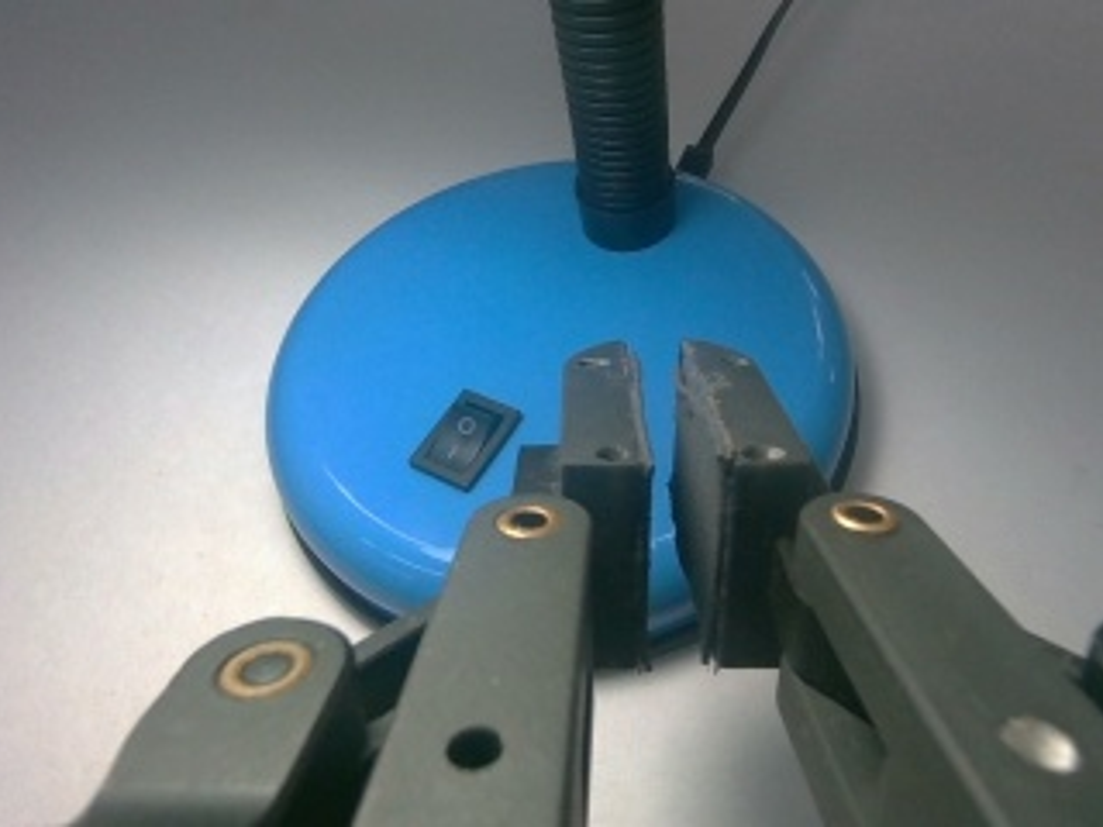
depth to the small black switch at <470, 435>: 6.1 inches
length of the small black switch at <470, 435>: 0.8 inches
